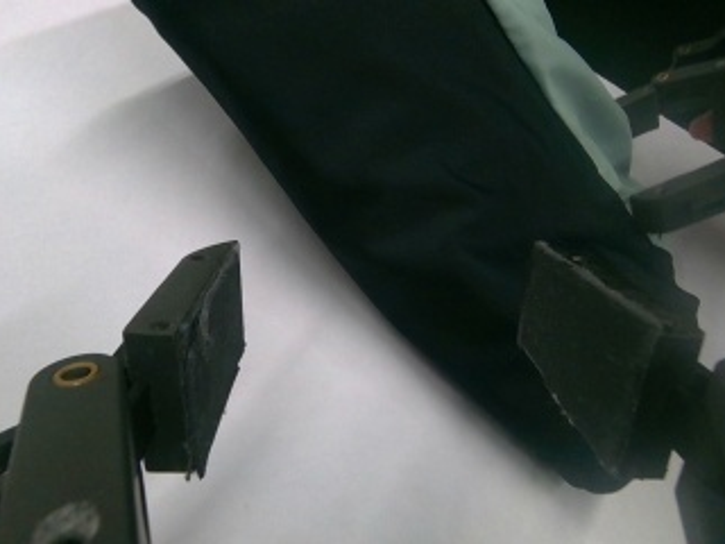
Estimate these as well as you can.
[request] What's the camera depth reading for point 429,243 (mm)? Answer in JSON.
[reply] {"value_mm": 175}
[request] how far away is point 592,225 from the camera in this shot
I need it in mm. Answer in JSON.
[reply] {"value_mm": 180}
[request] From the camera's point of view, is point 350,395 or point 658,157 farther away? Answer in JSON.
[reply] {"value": "point 658,157"}
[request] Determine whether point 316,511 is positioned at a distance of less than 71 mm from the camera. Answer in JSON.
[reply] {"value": false}
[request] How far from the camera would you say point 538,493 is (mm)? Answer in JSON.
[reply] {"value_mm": 177}
